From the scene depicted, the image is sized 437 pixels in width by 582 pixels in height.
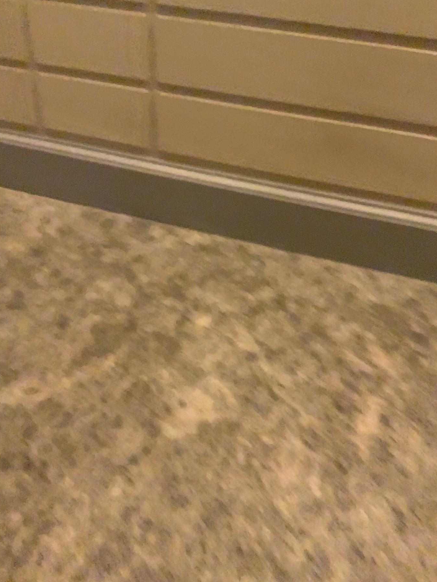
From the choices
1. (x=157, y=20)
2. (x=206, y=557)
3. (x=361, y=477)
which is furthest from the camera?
(x=157, y=20)

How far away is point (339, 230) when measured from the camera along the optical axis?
7.63ft

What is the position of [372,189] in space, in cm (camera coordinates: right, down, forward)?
(66, -44, 222)

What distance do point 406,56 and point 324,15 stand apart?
0.34 metres

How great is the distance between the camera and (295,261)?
7.74ft

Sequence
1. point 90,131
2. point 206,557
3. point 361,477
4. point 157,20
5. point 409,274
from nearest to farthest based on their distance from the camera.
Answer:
point 206,557, point 361,477, point 157,20, point 409,274, point 90,131

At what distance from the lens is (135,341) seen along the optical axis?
1872 mm

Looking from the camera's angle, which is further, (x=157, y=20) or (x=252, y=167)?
(x=252, y=167)

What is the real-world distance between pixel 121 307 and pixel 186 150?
836 mm

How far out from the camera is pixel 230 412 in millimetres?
1647

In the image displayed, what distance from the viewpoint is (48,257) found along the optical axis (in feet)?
7.42

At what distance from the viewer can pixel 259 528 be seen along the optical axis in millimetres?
1342

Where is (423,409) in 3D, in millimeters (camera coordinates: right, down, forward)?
(677, 391, 1705)

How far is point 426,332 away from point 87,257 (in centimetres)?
145

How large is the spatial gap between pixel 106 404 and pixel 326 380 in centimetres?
74

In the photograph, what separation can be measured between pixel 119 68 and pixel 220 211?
77 centimetres

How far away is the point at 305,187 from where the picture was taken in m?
2.30

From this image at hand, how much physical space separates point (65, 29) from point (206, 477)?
1927 mm

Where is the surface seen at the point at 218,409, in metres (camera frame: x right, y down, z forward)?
(0.00, 0.38, 1.65)

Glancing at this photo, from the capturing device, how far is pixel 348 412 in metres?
1.68

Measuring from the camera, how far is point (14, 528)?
51.5 inches

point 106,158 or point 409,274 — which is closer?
point 409,274
